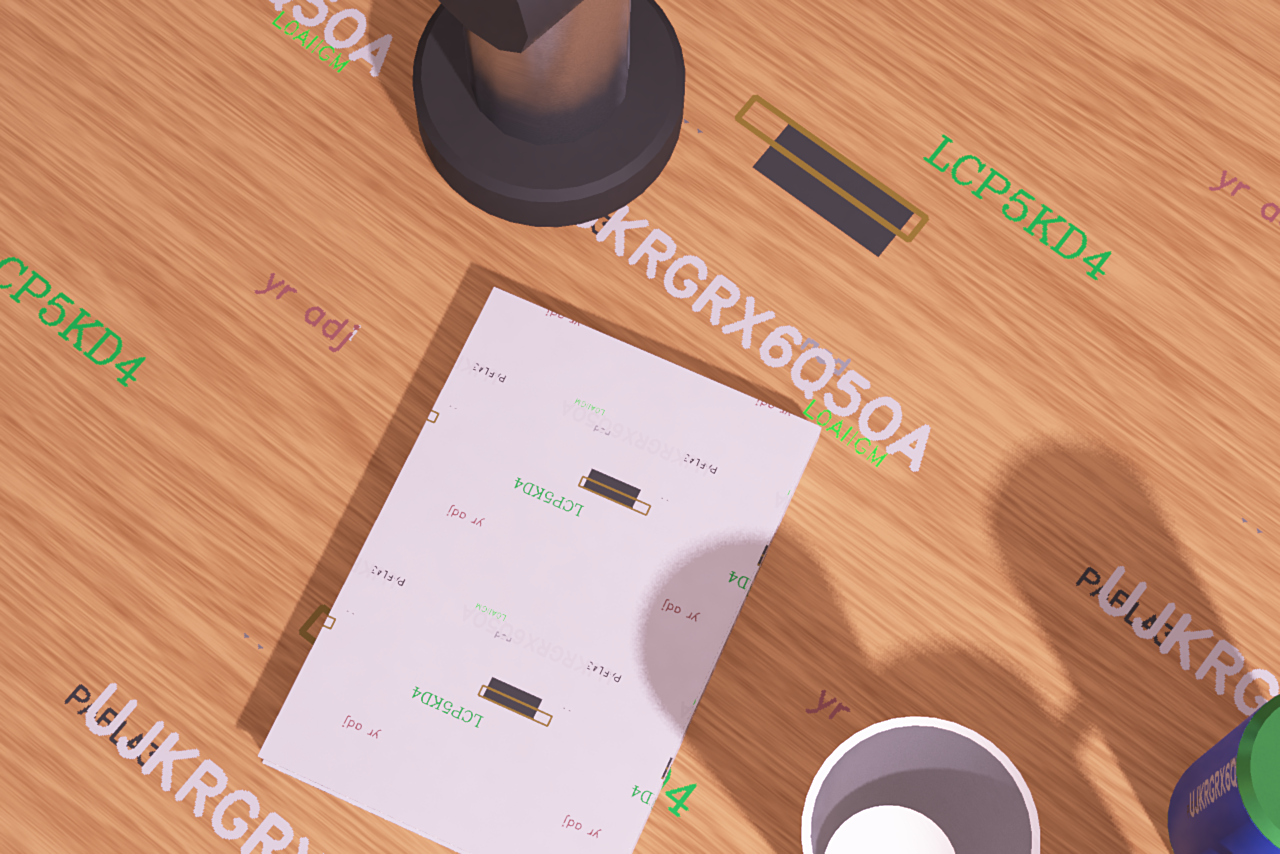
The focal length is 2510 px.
Input: What's the distance from my viewpoint to the spot at (520,601)? (Unit: metres) A rough figure will do.
Output: 1.02 m
Input: How far does the spot at (1181,274) lie from the point of view of this shot? (Unit: metres) A rough figure will do.
Output: 1.08 m
Input: What depth does the camera see the spot at (644,459) at? (Unit: metres) A rough figure will do.
Output: 1.03 m
Input: What distance is the spot at (205,404) from the camera at? (Unit: metres) A rough figure will do.
Output: 1.06 m
Input: The spot at (765,543) is how far from the camera? (Unit: metres) A rough figure will do.
Output: 1.02 m
